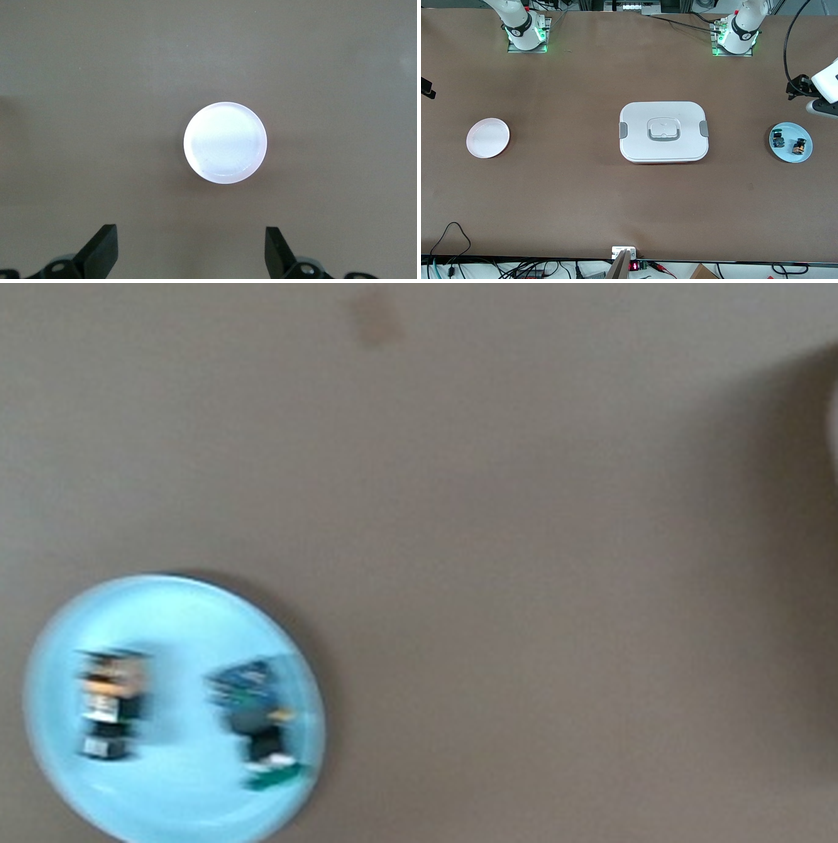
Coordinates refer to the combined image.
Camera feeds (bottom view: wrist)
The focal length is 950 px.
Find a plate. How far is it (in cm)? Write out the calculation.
Pixel: (171, 807)
Endpoints: (26, 716), (324, 716)
Size in pixels = 324 - 26 = 298 px
Real size ≈ 19.1 cm
Distance = focal length × real size / size in pixels = 950 × 19.1 / 298 = 60.9 cm
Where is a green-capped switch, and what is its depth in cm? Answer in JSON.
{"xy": [260, 720], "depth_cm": 57.4}
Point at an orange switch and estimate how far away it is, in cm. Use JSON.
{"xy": [111, 702], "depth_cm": 58.1}
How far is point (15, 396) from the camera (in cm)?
55.9
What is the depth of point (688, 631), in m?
0.565
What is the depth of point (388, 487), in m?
0.556
